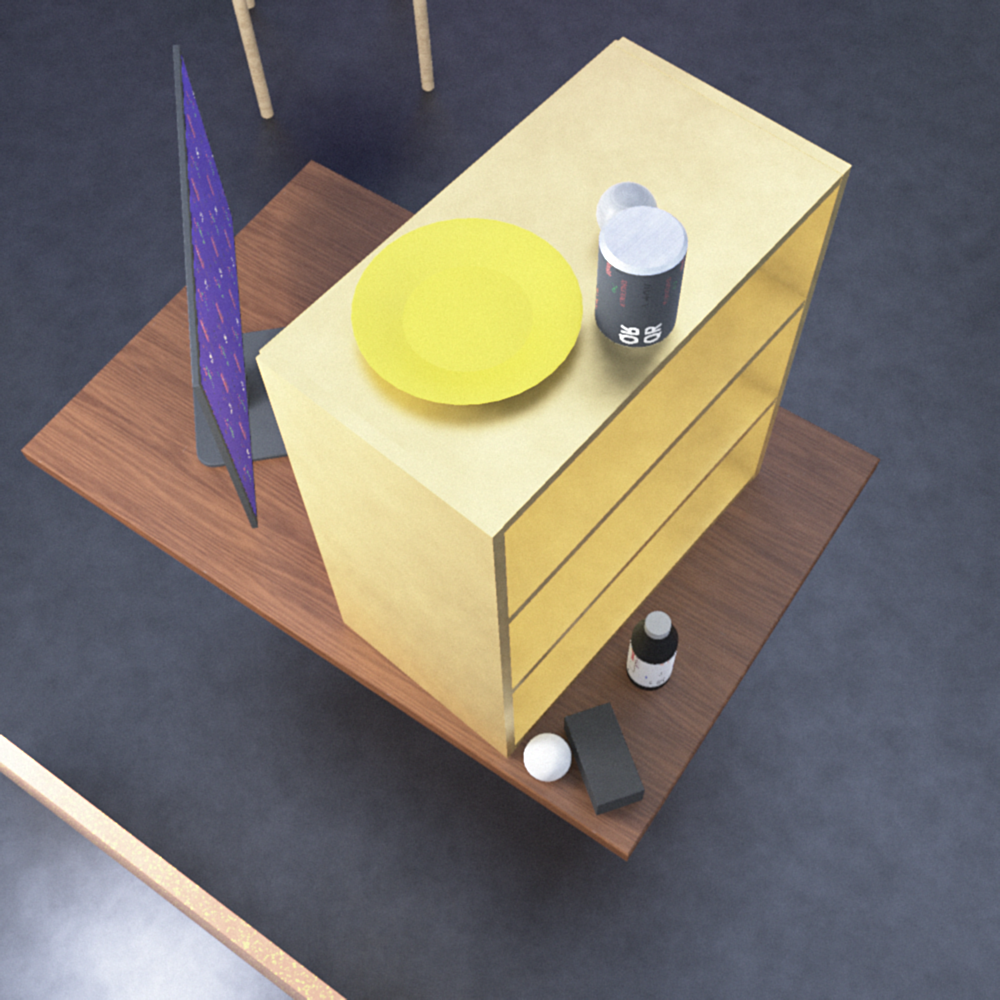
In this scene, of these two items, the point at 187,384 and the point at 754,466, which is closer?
the point at 754,466

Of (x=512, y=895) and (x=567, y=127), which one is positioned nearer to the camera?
(x=567, y=127)

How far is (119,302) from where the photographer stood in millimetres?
2715

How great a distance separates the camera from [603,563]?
1.468 meters

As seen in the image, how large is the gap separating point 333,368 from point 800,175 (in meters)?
0.490

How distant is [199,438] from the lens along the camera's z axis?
5.900 ft

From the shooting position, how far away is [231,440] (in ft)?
4.992

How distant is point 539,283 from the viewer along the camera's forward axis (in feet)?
3.835

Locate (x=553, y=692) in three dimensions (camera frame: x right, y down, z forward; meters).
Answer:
(0.067, 0.240, 1.597)

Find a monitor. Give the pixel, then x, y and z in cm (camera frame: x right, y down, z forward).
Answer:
(219, 317), at (-34.7, -22.6, 158.4)

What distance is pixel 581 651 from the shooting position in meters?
1.623

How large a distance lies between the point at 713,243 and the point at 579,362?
7.31 inches

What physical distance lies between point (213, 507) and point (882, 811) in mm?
1222

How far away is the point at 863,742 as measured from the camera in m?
2.209

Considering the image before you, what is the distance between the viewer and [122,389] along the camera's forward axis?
185.4cm

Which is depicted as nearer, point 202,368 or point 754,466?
point 202,368

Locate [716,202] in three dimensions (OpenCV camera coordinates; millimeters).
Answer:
(207, -284, 1222)

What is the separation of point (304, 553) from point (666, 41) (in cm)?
189.1

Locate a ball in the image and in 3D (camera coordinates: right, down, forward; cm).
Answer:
[547, 757], at (5.6, 30.5, 151.6)
